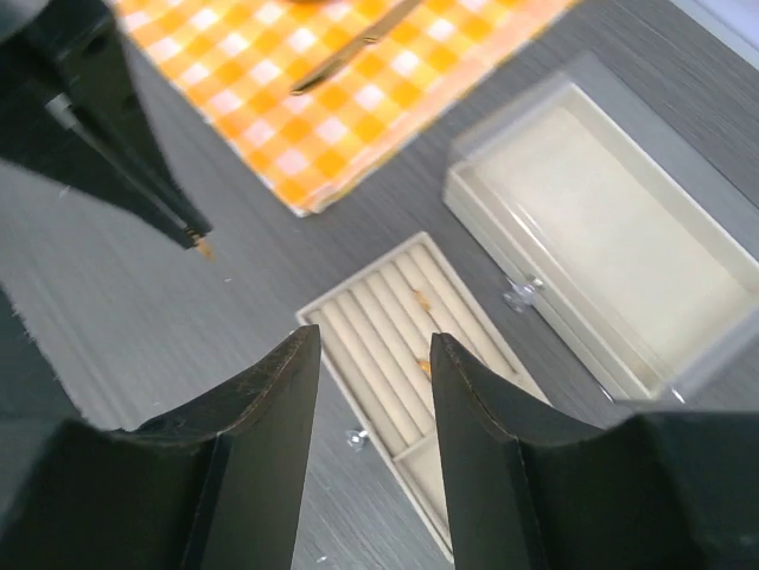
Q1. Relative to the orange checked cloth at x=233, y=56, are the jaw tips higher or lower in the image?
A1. lower

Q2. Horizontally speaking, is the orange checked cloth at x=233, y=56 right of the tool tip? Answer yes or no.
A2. no

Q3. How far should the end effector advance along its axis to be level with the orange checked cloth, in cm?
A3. 40.9 cm

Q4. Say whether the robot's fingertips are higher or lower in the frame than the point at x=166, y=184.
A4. lower

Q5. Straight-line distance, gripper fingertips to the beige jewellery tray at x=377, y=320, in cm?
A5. 25.0 cm

